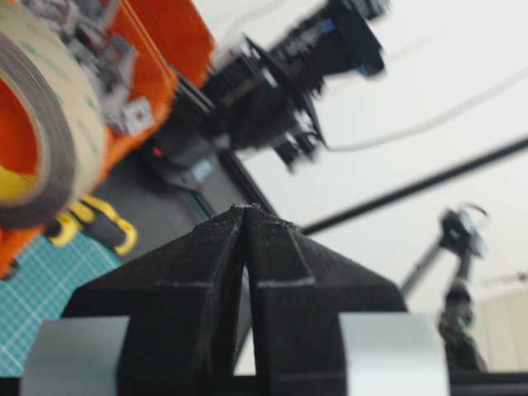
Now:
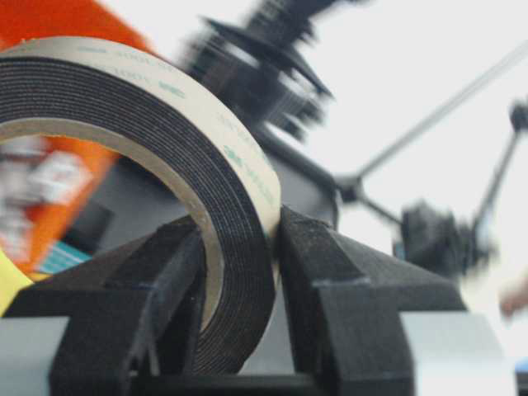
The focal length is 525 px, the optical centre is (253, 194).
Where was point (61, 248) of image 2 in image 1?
hidden
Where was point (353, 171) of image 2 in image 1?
[300, 224]
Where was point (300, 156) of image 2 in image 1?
[262, 195]
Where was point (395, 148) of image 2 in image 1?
[343, 217]
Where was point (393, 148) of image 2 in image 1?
[341, 215]
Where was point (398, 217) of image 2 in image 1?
hidden
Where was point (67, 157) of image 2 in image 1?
[149, 105]
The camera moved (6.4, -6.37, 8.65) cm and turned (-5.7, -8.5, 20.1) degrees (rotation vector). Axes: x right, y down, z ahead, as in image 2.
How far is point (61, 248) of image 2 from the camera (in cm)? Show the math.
In image 1: hidden, so can't triangulate
Depth ~ 58.6 cm
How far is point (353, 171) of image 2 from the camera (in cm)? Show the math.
In image 1: (300, 224)
Lens distortion: small
Without the rotation = (300, 224) rotated by (5.7, 8.5, -20.1) degrees = (377, 141)
Disparity in y = 141 - 171 = -30 px
Pixels from centre = 141 - 194 = -53 px
Depth = (focal length * move down - pixels from centre * move ahead) / disparity = (525 * (-6.37) - (-53) * 8.65) / (-30) = (-3344.25 - (-458.45)) / (-30) = -2885.8 / (-30) = 96.2 cm
